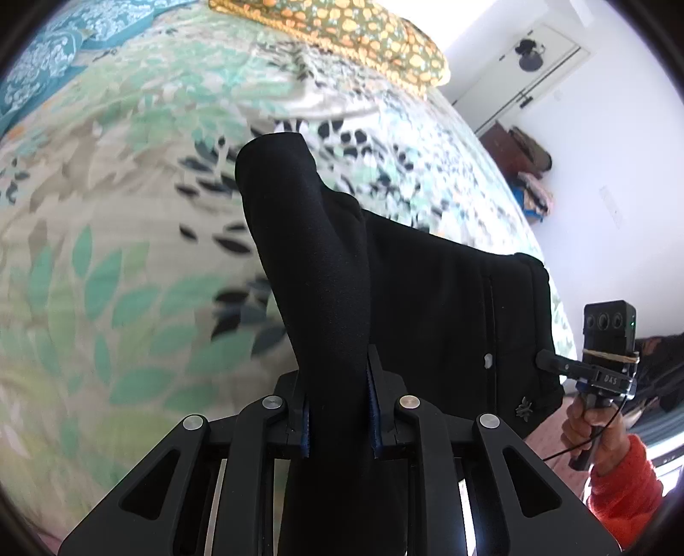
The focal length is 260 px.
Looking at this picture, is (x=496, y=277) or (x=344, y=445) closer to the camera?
(x=344, y=445)

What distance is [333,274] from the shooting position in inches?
4.18

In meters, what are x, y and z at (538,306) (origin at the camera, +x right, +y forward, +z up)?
(0.204, 0.212, -0.024)

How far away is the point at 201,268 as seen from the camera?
0.209 meters

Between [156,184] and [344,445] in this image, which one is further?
[156,184]

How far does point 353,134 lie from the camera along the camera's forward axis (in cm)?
43.4

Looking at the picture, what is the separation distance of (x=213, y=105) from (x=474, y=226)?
21.74 inches

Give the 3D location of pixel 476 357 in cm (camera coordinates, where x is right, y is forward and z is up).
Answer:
(11.1, 18.5, -6.0)

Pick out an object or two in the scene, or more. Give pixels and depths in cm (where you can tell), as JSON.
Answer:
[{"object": "orange-flowered pillow", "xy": [364, 38]}, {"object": "door", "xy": [502, 82]}, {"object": "black pants", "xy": [427, 291], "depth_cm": 20.1}, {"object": "leaf-patterned cover", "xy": [107, 256]}]

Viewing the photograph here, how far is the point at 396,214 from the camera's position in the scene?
15.27 inches

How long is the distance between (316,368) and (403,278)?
0.132 meters

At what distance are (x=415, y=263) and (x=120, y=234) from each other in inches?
10.49

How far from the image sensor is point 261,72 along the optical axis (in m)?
0.407

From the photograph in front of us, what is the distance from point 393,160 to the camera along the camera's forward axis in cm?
45.7

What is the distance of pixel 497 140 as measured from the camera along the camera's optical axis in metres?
1.608

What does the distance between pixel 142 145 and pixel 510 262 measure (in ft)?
1.447

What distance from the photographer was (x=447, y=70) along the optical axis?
2.407 feet
